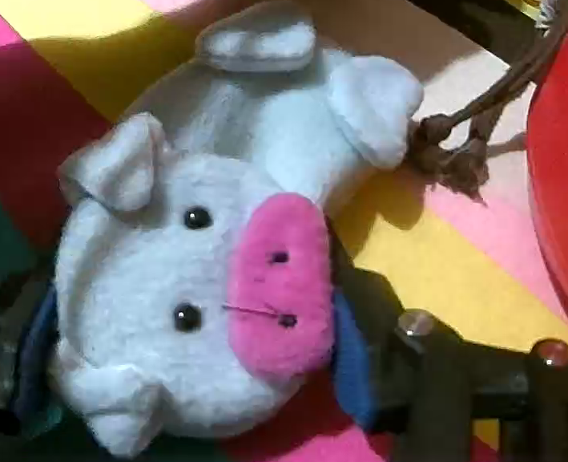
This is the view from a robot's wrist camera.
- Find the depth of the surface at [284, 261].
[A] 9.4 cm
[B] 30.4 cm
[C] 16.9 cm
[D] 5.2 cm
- A
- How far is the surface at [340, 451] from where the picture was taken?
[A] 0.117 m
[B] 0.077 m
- A
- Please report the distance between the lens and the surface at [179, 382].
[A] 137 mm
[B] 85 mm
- B
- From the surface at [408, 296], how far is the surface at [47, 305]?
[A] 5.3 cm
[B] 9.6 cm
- B
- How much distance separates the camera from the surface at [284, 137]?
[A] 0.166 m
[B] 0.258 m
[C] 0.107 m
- C
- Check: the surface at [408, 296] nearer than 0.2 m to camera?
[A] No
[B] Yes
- B
